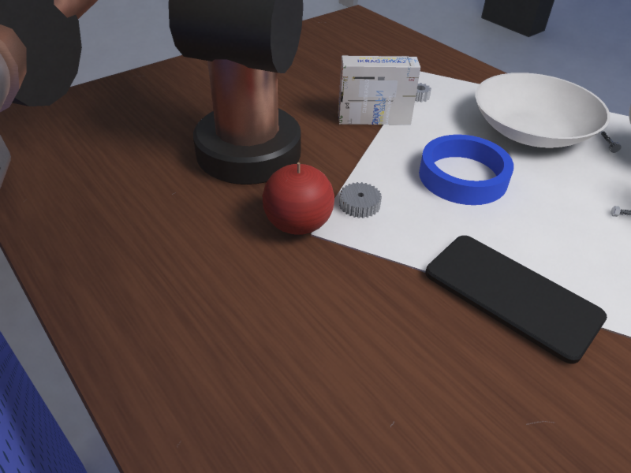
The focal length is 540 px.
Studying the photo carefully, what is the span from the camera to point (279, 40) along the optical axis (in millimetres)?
487

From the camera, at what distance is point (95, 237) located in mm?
511

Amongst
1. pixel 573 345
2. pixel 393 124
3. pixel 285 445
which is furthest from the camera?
pixel 393 124

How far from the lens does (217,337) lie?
431 mm

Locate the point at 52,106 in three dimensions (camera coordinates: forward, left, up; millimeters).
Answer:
(682, 333, 164)

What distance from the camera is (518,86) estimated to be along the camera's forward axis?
0.698 meters

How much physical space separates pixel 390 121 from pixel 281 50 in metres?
0.206

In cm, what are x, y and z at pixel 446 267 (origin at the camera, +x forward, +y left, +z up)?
(47.9, -11.6, -2.8)

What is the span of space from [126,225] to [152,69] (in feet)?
1.083

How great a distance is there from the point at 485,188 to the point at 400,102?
16.7cm

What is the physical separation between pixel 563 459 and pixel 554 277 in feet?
0.568

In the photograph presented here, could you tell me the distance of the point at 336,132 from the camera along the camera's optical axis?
65.5cm

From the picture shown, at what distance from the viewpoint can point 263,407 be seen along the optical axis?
15.26 inches

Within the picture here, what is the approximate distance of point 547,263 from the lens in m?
0.498

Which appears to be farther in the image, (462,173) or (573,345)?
(462,173)

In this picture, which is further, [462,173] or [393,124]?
[393,124]

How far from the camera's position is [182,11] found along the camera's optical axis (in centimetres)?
47.6

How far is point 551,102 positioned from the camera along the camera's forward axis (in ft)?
2.263

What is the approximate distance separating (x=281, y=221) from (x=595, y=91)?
2.582m

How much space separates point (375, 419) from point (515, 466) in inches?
3.83

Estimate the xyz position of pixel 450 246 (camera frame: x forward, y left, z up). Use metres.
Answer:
(0.499, -0.125, -0.009)

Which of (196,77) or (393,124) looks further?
(196,77)

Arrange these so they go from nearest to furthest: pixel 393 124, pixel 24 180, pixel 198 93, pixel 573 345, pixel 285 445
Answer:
pixel 285 445 → pixel 573 345 → pixel 24 180 → pixel 393 124 → pixel 198 93
